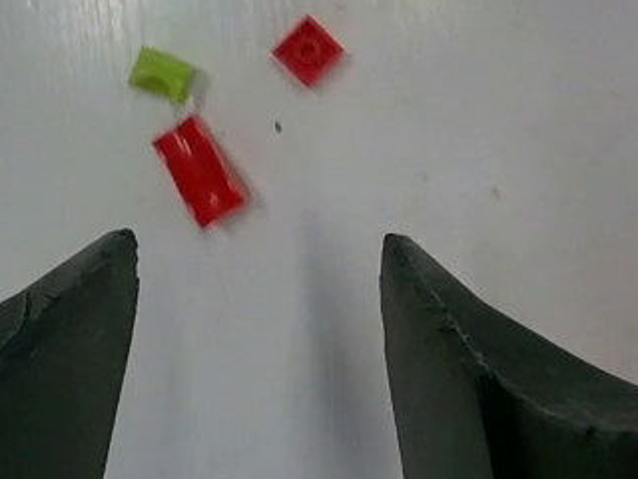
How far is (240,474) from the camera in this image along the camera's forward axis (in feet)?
0.89

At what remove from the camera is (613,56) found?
241 millimetres

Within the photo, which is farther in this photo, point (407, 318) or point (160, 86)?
point (160, 86)

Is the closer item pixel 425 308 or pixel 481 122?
pixel 425 308

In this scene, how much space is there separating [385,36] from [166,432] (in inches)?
5.85

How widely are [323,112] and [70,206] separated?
0.09 metres

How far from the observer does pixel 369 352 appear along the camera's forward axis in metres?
0.26

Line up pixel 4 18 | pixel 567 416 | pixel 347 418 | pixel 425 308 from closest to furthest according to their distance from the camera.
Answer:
pixel 567 416 → pixel 425 308 → pixel 4 18 → pixel 347 418

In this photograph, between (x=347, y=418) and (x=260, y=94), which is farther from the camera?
(x=347, y=418)

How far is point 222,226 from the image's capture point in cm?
25.3

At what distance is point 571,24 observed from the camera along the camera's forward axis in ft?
0.79

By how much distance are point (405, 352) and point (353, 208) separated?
134 mm

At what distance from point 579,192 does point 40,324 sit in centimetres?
19.4

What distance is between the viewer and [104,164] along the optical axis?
249mm

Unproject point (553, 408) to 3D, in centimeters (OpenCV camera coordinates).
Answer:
(2.0, 1.5, 7.2)

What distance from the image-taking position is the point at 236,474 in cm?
27.1

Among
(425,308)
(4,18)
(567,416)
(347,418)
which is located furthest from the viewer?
(347,418)

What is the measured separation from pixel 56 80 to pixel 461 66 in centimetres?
12.8

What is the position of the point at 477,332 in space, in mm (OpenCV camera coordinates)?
(19, 11, 97)

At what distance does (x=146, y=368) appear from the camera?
0.26m

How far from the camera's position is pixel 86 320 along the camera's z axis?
113mm

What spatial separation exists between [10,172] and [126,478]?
0.11 meters

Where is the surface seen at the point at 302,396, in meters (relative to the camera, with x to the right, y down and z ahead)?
(-0.006, 0.051, 0.265)
